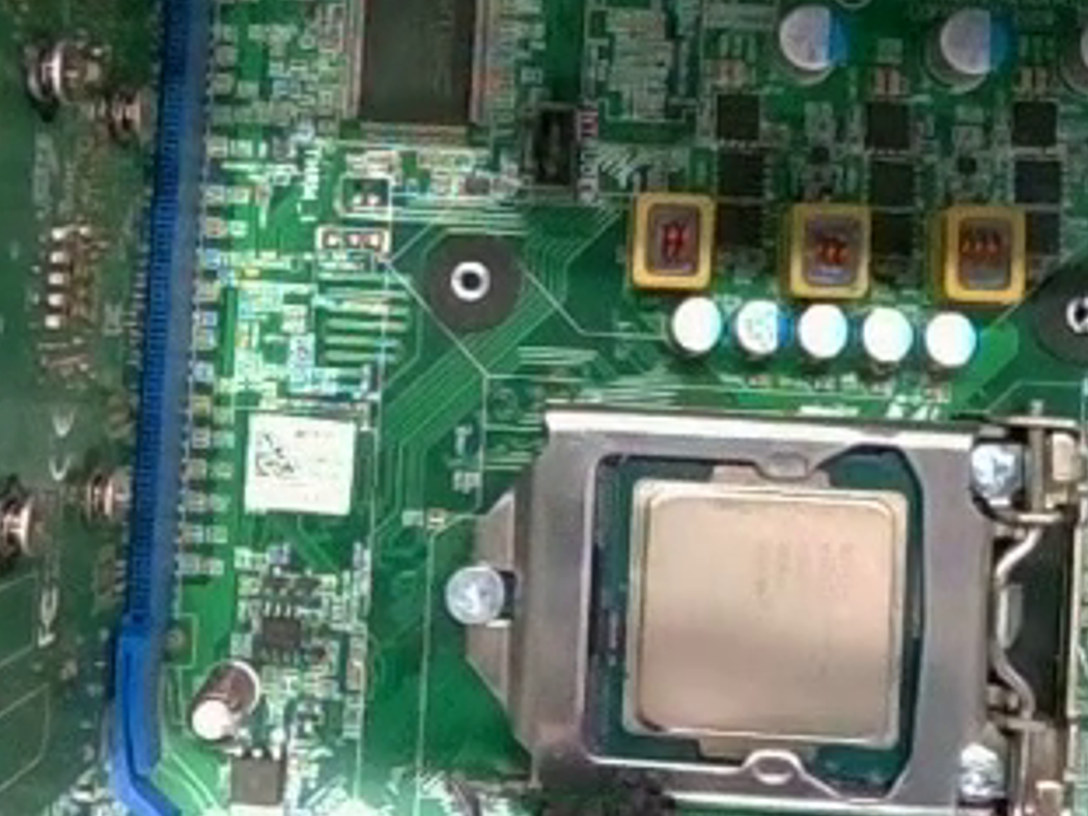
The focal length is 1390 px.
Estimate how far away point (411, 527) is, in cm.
17.0
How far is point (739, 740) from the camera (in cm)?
16.3
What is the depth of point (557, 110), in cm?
16.5
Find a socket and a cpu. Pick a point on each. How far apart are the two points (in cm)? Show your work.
Socket: pixel (988, 632), depth ≈ 16.4 cm
Cpu: pixel (767, 611), depth ≈ 16.2 cm
Gap across the image ≈ 2.7 cm
Depth gap = 16.4 − 16.2 = 0.2 cm
Straight-line distance = √(gap across the image² + depth gap²) = √(2.7² + 0.2²) = 2.7 cm
